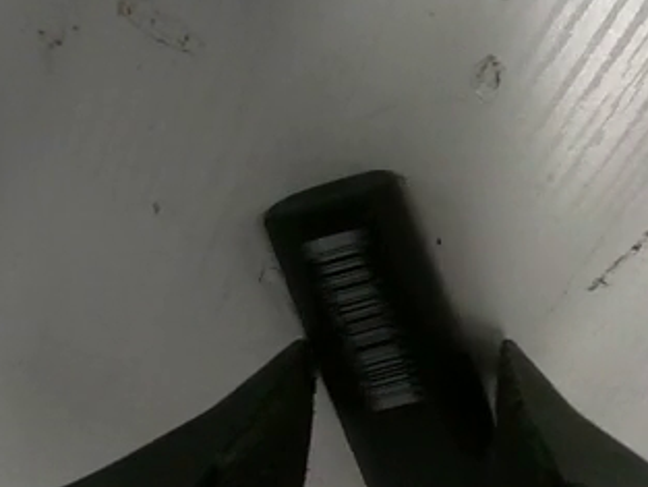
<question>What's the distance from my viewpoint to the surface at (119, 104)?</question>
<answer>0.134 m</answer>
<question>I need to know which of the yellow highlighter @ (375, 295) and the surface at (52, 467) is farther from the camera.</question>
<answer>the surface at (52, 467)</answer>
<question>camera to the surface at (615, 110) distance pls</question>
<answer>0.122 m</answer>
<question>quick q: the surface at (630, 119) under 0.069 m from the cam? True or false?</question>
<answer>false</answer>
